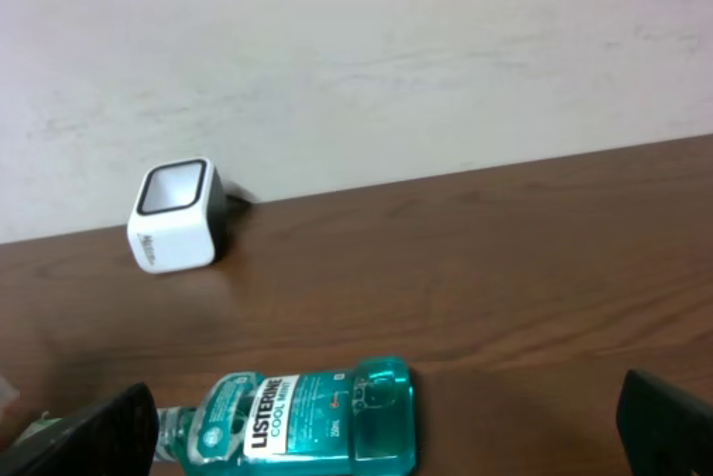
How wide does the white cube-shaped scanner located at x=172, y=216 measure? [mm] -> Somewhere near 104 mm.
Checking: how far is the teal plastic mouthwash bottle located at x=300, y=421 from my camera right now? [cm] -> Its depth is about 25.4 cm.
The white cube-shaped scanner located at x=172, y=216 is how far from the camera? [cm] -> It's roughly 47.1 cm from the lens.
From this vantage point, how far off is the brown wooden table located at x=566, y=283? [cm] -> 37.5 cm from the camera.
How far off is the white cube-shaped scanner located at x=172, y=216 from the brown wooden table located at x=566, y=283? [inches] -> 15.1 in or so.
